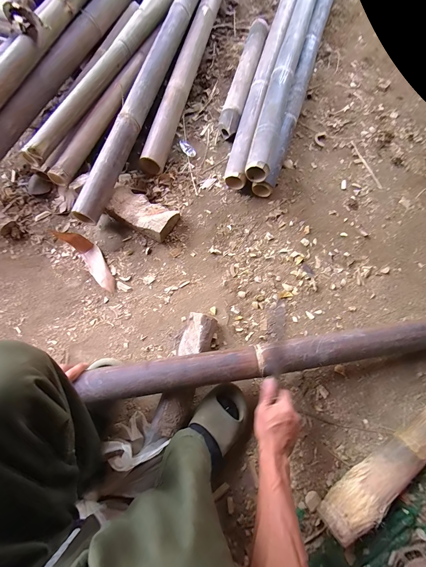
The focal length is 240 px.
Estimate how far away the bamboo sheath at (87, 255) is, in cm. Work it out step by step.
Opposite edges: (55, 230), (113, 293)
Physical span ≈ 23.0 cm
Span in pixels = √((113 - 55)² + (293 - 230)²) = 86 px
Distance = focal length × physical span / span in pixels = 240 × 23.0 / 86 = 64.2 cm
